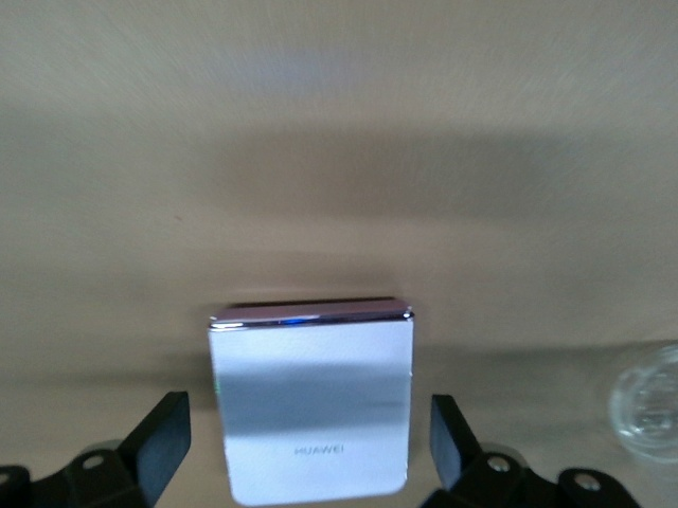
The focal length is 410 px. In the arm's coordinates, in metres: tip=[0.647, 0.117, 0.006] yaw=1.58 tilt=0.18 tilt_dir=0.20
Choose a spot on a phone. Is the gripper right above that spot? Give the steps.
Phone: pixel (310, 409)
Spot straight below the gripper: (314, 404)
Error right in the image ≈ -0.001 m
Error up in the image ≈ 0.001 m
Image right, in the arm's axes = (cos(yaw), sin(yaw)) = (cos(1.58), sin(1.58)) = (-0.009, 1.000)
Image up, in the arm's axes = (-sin(yaw), cos(yaw)) = (-1.000, -0.009)
Move = error right * image right + error up * image up = -0.001 * (-0.009, 1.000) + 0.001 * (-1.000, -0.009) = (-0.001, -0.001) m
Goal = tip + move = (0.647, 0.117) + (-0.001, -0.001) = (0.646, 0.116) m
Distance to move = sqrt((-0.001)^2 + (-0.001)^2) = 0.001 m
Lined up (within 0.02 m)? 0.001 < 0.02, so yes
